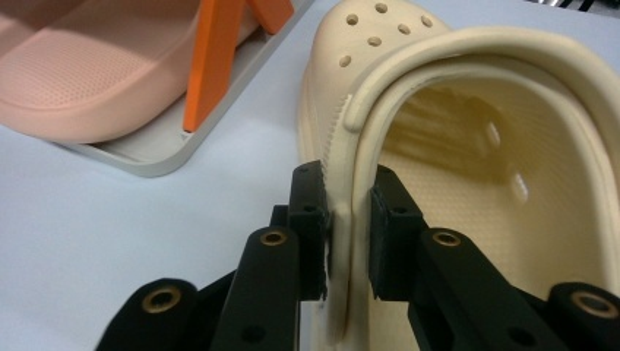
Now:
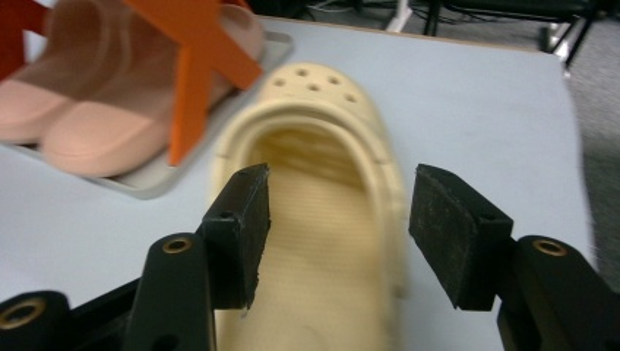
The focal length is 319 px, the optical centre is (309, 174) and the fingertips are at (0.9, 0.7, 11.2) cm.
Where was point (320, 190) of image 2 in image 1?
[408, 174]
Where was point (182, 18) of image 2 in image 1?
out of view
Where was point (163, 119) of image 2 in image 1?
[171, 63]
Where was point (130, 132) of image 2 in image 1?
[127, 79]
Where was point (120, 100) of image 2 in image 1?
[104, 30]
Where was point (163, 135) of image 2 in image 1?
[170, 86]
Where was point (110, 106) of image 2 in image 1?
[89, 38]
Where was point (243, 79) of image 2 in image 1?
[275, 17]
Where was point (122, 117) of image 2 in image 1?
[110, 57]
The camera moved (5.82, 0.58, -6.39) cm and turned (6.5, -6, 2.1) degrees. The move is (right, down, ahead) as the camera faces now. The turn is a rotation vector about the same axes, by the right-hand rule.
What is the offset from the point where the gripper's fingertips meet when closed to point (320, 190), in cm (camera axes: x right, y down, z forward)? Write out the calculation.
Same point in image 1: (408, 174)
Lens distortion: small
With the camera's turn undone = (408, 174) rotated by (-6.5, 6, -2.1) degrees = (447, 207)
Disparity in x = 447 - 320 = 127 px
Pixels from centre = 447 - 309 = 138 px
Depth = (focal length × move right - pixels from centre × move ahead) / disparity = (319 × 5.82 - 138 × (-6.39)) / 127 = (1856.58 - (-881.82)) / 127 = 2738.4 / 127 = 21.6 cm
Right of the camera = (x - centre x) × depth / focal length = (320 - 309) × 21.6 / 319 = 0.7 cm
Down from the camera = (y - centre y) × depth / focal length = (190 - 174) × 21.6 / 319 = 1.1 cm
Offset = (right, down, depth) - fingertips = (0.7, 1.1, 21.6) - (0.9, 0.7, 11.2) = (-0.2, 0.4, 10.4) cm
Is that point where the fingertips would close? no
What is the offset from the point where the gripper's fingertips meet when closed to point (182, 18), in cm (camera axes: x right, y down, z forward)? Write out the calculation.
Same point in image 1: out of view, so can't triangulate
Depth by eye ≈ 21.3 cm
Right of the camera ≈ -8.6 cm
Down from the camera ≈ -10.6 cm
Offset = (right, down, depth) - fingertips = (-8.6, -10.6, 21.3) - (0.9, 0.7, 11.2) = (-9.5, -11.3, 10.1) cm
Is that point where the fingertips would close? no
